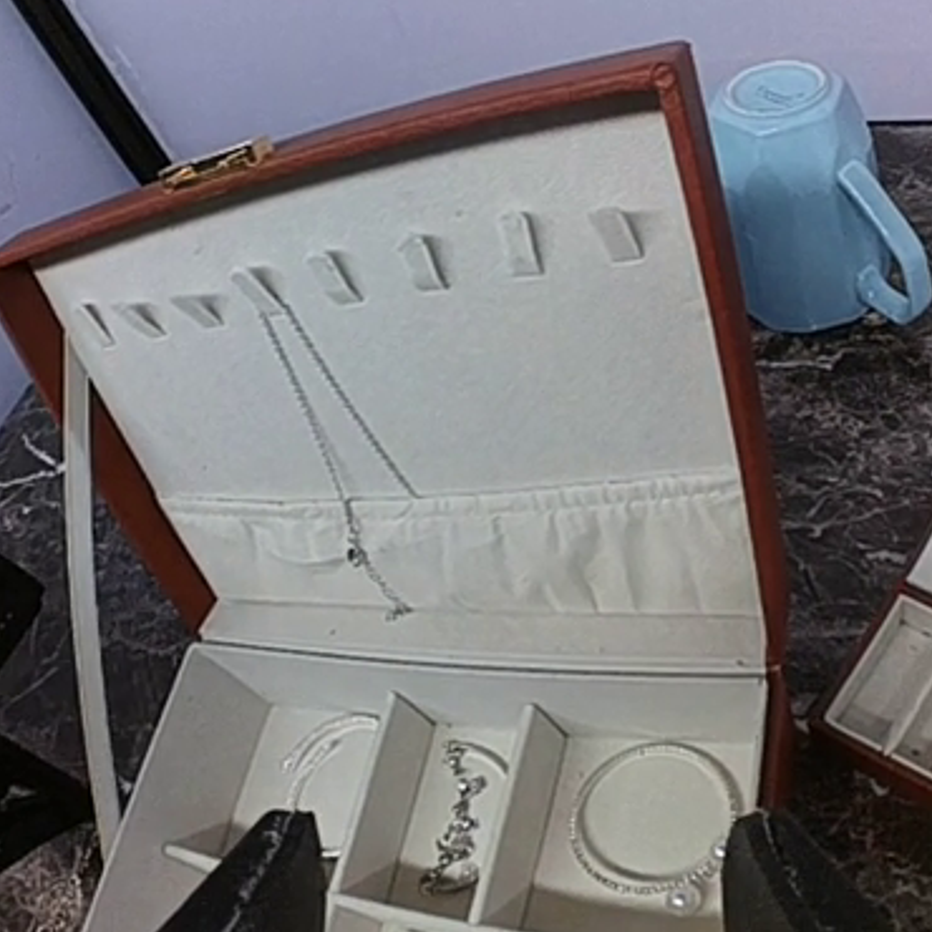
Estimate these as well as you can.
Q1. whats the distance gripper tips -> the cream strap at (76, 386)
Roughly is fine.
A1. 250 millimeters

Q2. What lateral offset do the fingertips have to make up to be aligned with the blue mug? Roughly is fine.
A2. 129 millimeters right

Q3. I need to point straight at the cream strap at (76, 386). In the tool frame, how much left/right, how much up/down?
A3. 158 millimeters left and 24 millimeters down

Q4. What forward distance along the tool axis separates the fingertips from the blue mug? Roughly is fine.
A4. 291 millimeters

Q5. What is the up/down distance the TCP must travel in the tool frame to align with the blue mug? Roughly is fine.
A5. 4 millimeters up

